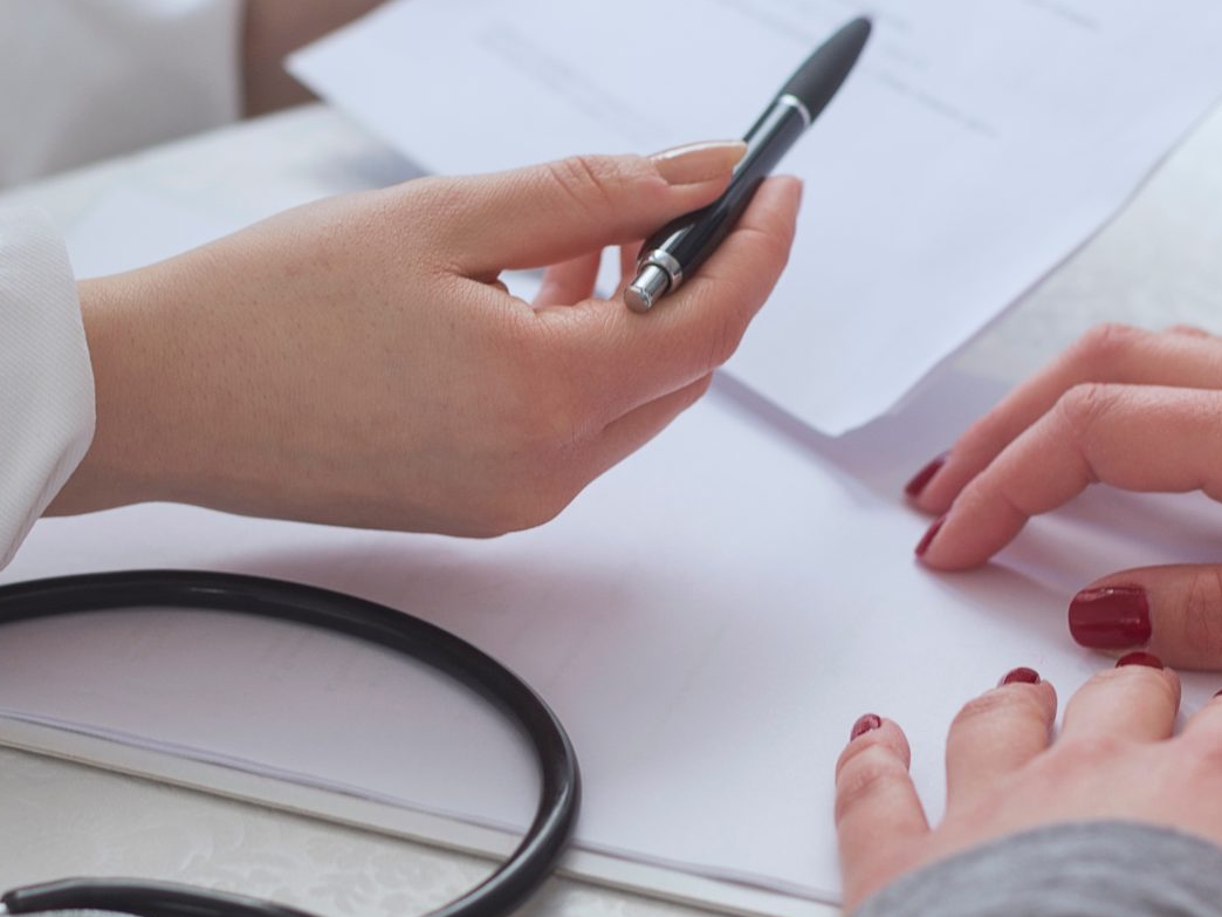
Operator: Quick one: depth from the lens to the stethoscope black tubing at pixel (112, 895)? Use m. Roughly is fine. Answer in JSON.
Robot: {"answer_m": 0.67}
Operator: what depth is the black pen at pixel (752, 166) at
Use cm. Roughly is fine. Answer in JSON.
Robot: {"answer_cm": 84}
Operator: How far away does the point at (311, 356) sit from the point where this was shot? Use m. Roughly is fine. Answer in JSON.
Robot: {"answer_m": 0.79}
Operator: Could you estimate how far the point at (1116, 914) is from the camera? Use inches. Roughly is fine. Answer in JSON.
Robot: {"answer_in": 24}
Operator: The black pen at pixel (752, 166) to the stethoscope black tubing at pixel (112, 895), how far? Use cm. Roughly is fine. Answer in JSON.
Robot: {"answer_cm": 29}
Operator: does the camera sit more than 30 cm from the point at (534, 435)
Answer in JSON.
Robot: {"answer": true}
